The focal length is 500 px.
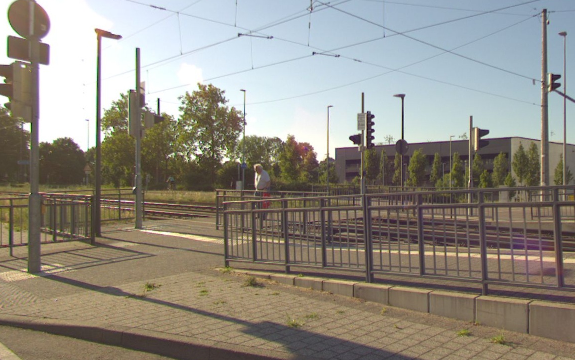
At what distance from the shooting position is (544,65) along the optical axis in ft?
95.3

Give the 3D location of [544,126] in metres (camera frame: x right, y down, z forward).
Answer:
(15.93, -3.25, 29.05)

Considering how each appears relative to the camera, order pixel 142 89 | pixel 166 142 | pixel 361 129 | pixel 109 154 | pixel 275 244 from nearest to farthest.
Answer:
1. pixel 275 244
2. pixel 142 89
3. pixel 361 129
4. pixel 109 154
5. pixel 166 142

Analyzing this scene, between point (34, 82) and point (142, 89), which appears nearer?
point (34, 82)

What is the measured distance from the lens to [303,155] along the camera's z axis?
62397 mm

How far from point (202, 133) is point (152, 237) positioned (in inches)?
1675

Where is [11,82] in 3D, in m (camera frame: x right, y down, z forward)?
(-3.92, -1.37, 7.74)

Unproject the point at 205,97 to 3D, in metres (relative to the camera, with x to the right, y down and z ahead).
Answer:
(-8.56, -8.63, 54.78)

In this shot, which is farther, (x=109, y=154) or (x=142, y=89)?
(x=109, y=154)

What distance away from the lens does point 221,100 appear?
55189 millimetres

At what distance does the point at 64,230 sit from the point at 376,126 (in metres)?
11.3

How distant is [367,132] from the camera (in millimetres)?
19002

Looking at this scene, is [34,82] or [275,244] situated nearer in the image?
[34,82]

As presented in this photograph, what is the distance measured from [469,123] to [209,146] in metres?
41.0

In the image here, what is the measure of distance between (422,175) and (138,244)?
175 ft

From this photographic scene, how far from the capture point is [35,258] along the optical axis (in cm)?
941

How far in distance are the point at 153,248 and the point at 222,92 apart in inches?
1819

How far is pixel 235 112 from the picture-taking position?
55602mm

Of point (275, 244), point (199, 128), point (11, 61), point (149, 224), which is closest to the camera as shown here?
point (11, 61)

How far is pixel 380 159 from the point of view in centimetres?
5412

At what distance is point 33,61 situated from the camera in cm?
801

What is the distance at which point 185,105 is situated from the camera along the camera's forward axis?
178 feet

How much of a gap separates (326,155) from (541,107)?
92.1 feet
